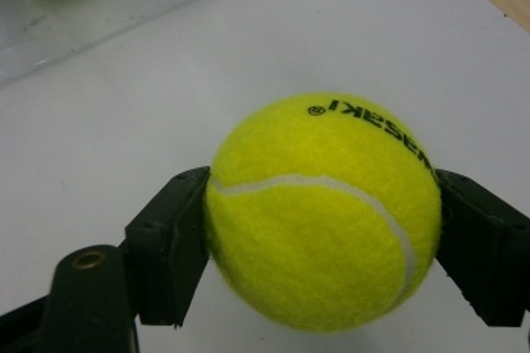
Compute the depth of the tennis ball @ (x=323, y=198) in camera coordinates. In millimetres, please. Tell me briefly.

The range from the camera to the tennis ball @ (x=323, y=198) is 69 mm.

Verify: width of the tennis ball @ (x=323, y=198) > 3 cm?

yes

